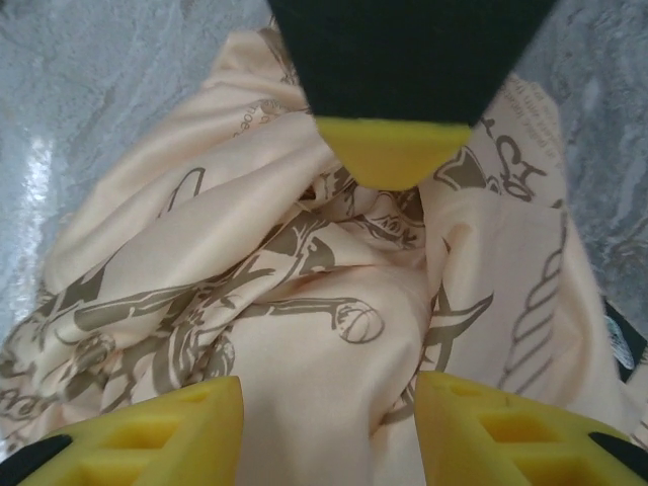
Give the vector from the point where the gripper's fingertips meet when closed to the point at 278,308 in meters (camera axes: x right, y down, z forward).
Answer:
(-0.016, -0.015, 0.030)

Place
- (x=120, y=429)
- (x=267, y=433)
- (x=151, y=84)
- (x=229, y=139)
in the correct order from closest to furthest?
(x=120, y=429) < (x=267, y=433) < (x=229, y=139) < (x=151, y=84)

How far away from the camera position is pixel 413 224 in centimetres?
15.2

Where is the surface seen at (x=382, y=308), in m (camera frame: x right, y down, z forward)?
(0.018, 0.021, 0.126)

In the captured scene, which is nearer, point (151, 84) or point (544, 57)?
point (151, 84)

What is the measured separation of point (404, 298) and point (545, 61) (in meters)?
0.252

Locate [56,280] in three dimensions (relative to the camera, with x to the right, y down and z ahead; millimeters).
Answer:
(-113, 16, 164)

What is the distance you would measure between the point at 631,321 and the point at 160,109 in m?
0.305

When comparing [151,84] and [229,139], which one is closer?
[229,139]

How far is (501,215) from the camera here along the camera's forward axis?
0.146m

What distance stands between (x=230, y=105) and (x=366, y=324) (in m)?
0.118

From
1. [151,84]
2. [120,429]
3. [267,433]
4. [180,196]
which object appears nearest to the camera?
[120,429]

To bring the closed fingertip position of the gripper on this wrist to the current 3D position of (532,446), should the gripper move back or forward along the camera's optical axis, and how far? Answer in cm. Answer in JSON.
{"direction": "back", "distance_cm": 3.4}

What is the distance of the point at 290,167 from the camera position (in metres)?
0.130

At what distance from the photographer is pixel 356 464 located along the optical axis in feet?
0.367

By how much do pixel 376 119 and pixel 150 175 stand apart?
0.126 meters

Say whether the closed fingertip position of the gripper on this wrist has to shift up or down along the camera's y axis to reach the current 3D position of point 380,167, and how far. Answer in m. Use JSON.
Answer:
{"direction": "up", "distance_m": 0.055}

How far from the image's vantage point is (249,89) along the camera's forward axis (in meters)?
0.183

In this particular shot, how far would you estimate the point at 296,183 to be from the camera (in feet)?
0.423

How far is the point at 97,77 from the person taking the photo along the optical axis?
200 mm

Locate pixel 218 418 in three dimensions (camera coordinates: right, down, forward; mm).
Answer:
(-21, 34, 76)

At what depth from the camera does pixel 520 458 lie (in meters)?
0.058

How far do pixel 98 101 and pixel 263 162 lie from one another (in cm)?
11.5

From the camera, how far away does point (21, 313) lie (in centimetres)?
16.8

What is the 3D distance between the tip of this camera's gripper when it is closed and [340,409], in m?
0.025

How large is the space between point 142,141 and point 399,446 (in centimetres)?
16.3

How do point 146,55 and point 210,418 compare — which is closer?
point 210,418
